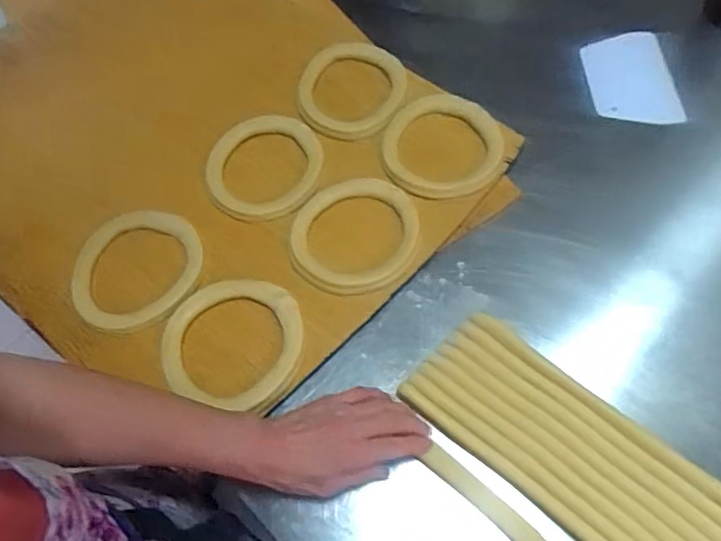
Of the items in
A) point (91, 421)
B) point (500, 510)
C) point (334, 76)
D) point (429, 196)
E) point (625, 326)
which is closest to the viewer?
point (91, 421)

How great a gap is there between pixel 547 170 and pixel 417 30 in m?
0.293

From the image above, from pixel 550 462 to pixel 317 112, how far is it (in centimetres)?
50.4

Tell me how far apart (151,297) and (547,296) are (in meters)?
0.436

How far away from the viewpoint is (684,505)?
50.3 centimetres

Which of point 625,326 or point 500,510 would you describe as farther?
point 625,326

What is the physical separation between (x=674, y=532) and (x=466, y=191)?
0.389 m

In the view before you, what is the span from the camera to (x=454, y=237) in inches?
26.21

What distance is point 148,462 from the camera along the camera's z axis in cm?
44.2

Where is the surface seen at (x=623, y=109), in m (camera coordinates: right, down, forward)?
(0.332, -0.203, 0.739)

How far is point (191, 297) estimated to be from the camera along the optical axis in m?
0.632

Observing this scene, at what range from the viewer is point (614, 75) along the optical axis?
762mm

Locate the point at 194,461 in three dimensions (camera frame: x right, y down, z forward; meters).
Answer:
(-0.130, 0.150, 0.459)

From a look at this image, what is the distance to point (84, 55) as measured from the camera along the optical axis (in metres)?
0.850

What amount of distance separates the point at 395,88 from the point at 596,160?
0.268 m

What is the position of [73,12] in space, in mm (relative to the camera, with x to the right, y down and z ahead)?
(-436, -390, 887)

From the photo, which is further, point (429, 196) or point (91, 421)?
point (429, 196)

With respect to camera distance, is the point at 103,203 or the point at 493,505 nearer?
the point at 493,505

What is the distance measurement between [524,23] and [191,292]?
0.567 meters

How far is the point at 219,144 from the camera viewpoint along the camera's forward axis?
74.7 centimetres

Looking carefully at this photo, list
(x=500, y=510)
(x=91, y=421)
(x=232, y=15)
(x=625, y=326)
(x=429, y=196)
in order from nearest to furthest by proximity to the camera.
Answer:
(x=91, y=421), (x=500, y=510), (x=625, y=326), (x=429, y=196), (x=232, y=15)

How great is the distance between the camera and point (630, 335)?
1.964 feet

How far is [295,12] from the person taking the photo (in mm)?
847
